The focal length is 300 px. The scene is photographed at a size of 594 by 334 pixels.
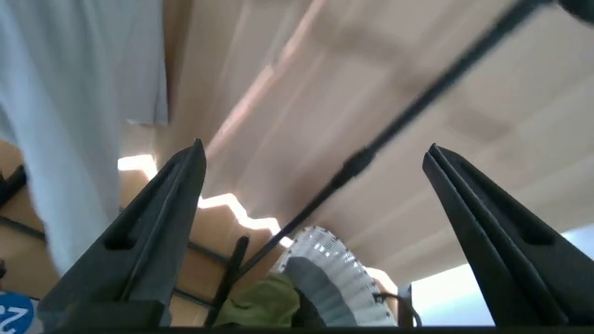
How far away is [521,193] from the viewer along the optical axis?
0.828 m

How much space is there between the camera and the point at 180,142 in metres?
0.901

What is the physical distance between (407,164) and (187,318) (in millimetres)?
823

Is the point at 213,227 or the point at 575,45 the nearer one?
the point at 575,45

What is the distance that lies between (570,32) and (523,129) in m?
0.224

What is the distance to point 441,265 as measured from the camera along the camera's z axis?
3.988 feet

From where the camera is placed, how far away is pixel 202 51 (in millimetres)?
664

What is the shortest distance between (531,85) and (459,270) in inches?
32.90

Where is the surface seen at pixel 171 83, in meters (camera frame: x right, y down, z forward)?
(-0.307, -0.209, 0.745)

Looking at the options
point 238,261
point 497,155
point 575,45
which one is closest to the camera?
point 575,45

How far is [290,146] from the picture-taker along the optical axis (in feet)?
2.774

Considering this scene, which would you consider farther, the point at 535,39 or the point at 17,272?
the point at 17,272

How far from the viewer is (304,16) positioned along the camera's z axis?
22.52 inches

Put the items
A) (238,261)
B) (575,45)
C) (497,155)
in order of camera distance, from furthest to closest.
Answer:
(238,261) → (497,155) → (575,45)

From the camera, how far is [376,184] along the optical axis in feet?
3.000

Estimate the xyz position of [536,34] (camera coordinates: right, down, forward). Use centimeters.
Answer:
(42.4, -23.5, 53.0)

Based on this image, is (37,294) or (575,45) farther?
(37,294)

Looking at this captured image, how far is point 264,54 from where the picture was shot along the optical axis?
0.645 m

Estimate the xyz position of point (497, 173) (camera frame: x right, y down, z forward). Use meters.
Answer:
(0.530, 0.016, 0.795)

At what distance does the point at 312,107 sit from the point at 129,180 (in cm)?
73.8

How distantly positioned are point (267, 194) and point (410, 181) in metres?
0.461

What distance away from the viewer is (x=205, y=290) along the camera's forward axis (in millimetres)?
1015

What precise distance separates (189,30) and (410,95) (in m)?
0.494
